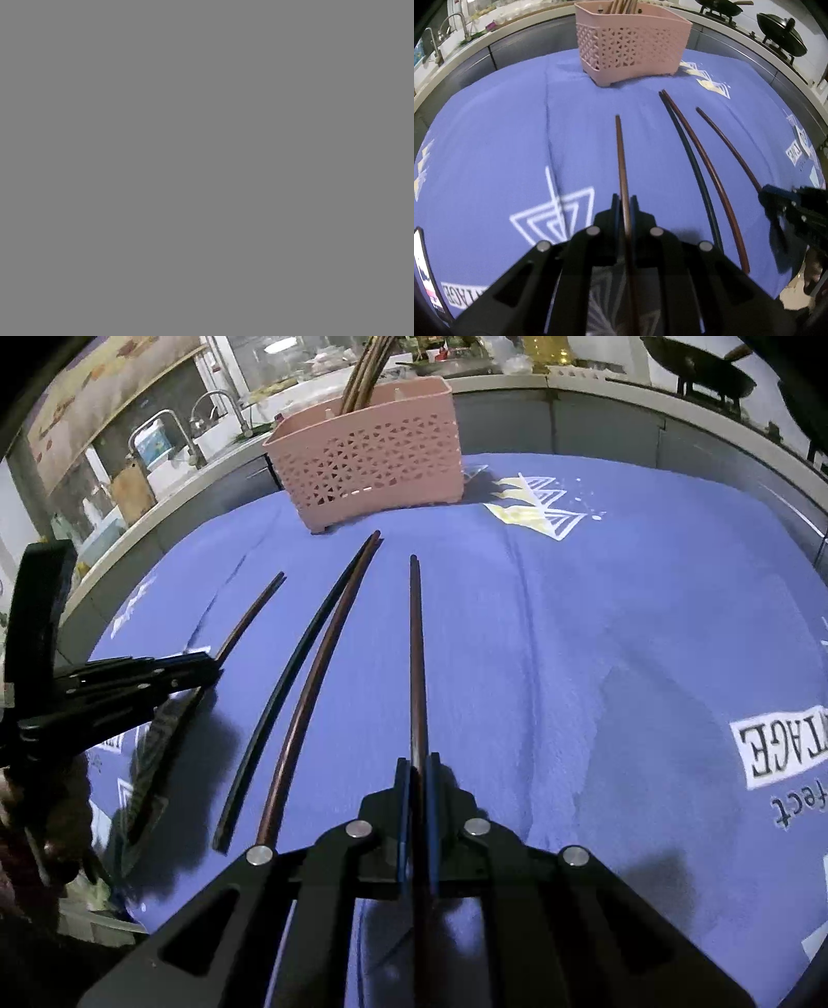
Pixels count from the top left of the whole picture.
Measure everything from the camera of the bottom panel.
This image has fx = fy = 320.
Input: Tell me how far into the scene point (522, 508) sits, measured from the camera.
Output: Measured from the camera, point (522, 508) is 21.9 cm away.
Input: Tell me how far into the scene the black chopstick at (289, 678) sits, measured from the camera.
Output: Measured from the camera, the black chopstick at (289, 678) is 17.3 cm away.
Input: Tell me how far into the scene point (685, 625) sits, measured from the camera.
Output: Measured from the camera, point (685, 625) is 13.0 cm away.
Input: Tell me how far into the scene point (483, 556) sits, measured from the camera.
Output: Measured from the camera, point (483, 556) is 19.2 cm away.
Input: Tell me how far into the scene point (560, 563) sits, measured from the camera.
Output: Measured from the camera, point (560, 563) is 17.3 cm away.
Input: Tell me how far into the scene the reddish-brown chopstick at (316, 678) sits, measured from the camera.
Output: Measured from the camera, the reddish-brown chopstick at (316, 678) is 16.6 cm away.
